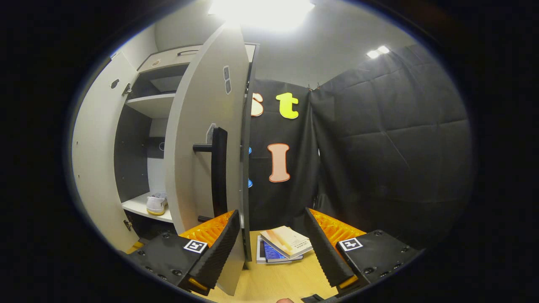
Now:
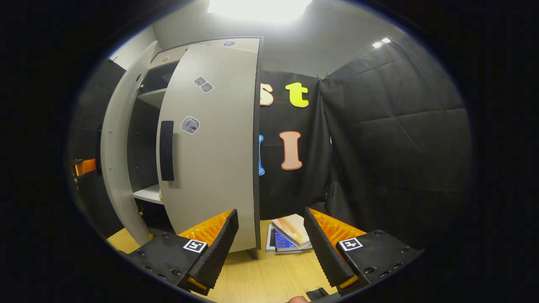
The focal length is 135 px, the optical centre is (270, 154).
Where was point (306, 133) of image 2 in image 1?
[295, 145]
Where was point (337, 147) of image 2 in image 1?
[325, 161]
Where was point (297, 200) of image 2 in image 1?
[285, 212]
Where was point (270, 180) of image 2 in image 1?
[257, 192]
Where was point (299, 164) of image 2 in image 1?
[286, 176]
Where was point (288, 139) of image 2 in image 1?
[276, 151]
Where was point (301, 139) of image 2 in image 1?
[289, 152]
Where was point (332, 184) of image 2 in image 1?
[320, 195]
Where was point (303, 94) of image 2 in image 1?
[293, 105]
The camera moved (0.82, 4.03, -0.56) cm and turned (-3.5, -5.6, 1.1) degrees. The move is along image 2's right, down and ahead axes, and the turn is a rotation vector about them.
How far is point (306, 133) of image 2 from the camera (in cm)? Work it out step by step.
Match in image 1: (295, 145)
Lens distortion: small
Without the rotation = (295, 145) rotated by (3.5, 5.6, -1.1) degrees = (309, 136)
Shift in x = 309 - 306 = 3 px, too small to triangulate
Depth: about 103.0 cm
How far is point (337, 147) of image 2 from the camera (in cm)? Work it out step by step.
Match in image 1: (325, 161)
Lens distortion: small
Without the rotation = (325, 161) rotated by (3.5, 5.6, -1.1) degrees = (341, 152)
Shift in y = 152 - 147 = 5 px, too small to triangulate
Depth: about 91.8 cm
